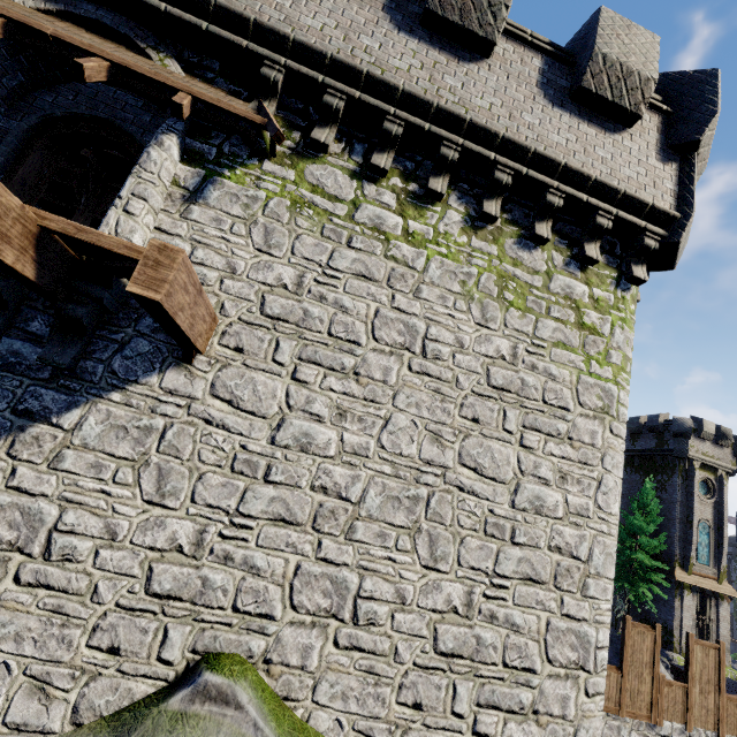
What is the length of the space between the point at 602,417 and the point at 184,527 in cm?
627

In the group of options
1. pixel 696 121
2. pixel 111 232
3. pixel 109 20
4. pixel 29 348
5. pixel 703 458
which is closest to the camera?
pixel 29 348

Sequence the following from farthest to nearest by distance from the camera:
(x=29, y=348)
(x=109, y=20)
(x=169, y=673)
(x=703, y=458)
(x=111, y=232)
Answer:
1. (x=703, y=458)
2. (x=109, y=20)
3. (x=111, y=232)
4. (x=29, y=348)
5. (x=169, y=673)

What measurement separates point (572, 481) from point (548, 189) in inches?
191

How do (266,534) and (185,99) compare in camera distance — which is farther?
(185,99)

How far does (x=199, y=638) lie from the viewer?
413 centimetres

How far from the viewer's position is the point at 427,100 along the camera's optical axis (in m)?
5.95

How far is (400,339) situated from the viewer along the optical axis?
548 cm

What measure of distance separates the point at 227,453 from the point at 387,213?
14.2ft

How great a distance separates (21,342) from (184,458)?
2366 mm

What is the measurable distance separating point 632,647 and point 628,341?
27.8 ft

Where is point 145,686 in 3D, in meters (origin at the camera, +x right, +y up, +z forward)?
(-2.38, -3.40, 3.93)

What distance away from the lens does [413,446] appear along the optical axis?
5.16 m

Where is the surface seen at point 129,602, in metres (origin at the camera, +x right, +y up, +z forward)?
(-2.63, -2.58, 4.06)

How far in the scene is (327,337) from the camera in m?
5.24

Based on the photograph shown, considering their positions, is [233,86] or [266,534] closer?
[266,534]

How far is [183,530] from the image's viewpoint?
4.33 metres

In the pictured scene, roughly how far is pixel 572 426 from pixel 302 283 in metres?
4.72

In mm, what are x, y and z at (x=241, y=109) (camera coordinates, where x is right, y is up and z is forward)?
(-1782, 3620, 5160)

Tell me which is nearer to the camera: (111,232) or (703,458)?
(111,232)

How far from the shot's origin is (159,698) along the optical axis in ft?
12.5

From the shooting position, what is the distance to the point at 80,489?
165 inches

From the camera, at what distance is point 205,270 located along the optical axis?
16.6ft
